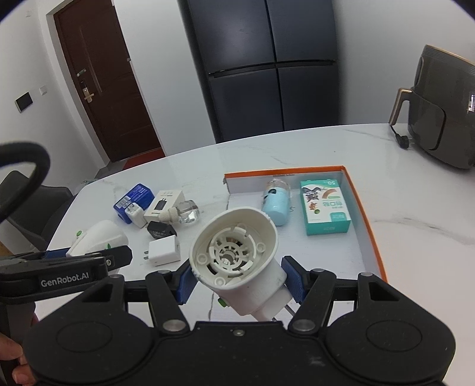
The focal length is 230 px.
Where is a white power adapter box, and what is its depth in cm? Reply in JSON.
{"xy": [164, 251], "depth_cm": 33.6}
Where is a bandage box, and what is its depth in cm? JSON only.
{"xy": [325, 212], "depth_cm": 31.8}
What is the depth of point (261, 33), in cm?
90.5
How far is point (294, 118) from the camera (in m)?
1.26
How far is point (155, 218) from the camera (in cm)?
40.5
